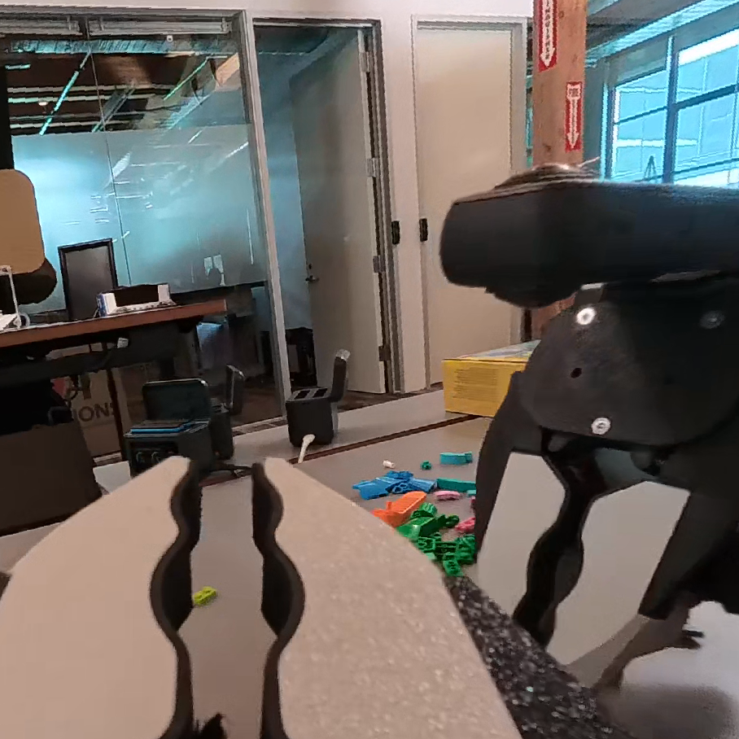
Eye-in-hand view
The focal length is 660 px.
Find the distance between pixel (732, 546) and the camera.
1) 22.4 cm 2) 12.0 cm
1)
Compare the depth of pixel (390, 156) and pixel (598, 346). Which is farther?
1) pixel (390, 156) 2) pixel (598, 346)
1)
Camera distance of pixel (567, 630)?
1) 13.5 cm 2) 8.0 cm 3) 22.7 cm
3)
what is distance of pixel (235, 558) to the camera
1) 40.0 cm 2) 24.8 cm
1)
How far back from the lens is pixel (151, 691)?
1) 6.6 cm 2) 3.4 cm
1)
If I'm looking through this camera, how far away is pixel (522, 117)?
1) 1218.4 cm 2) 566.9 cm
2)
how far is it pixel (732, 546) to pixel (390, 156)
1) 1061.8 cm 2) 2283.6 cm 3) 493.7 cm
3)
